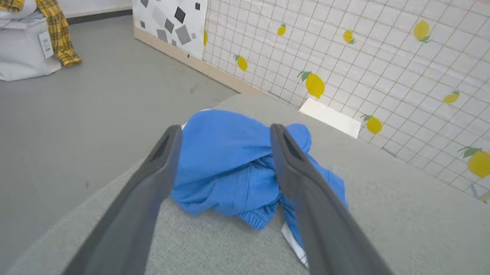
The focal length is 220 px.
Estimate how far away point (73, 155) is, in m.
0.73
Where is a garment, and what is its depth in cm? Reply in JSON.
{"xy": [226, 184], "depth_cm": 23.1}
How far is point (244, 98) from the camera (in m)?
0.49
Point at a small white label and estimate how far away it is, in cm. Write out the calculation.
Pixel: (44, 36)
Endpoints: (43, 32), (49, 56)
Apparent size = √((49 − 43)² + (56 − 32)²) = 25 px
Real size ≈ 10.5 cm
Depth = focal length × real size / apparent size = 220 × 10.5 / 25 = 92.4 cm
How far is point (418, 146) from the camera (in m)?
0.76
